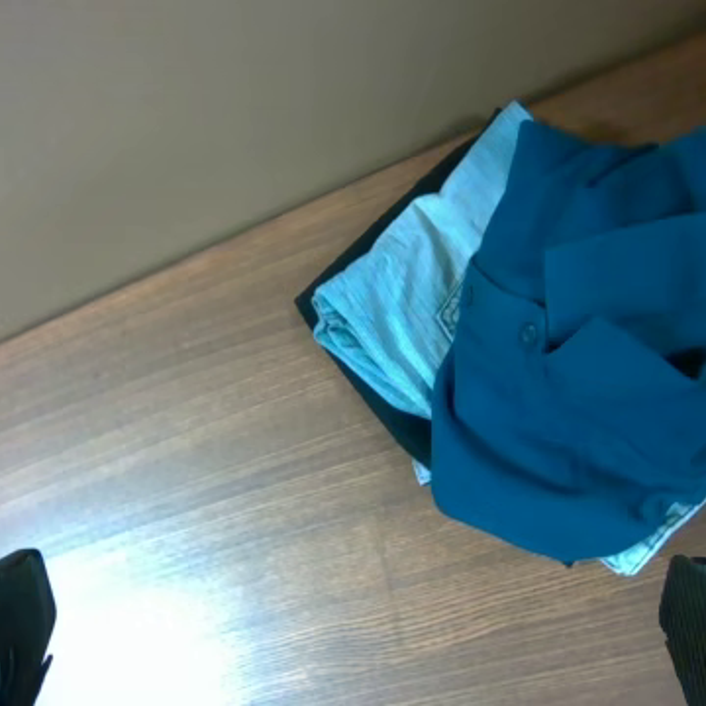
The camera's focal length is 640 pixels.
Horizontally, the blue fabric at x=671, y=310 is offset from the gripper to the right.
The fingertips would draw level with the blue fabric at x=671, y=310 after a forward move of 23.2 cm.
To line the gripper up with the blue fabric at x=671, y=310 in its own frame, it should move 15.2 cm right and 4.4 cm down.
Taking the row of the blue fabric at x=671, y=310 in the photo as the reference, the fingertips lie below it.
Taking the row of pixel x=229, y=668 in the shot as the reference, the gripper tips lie above it.
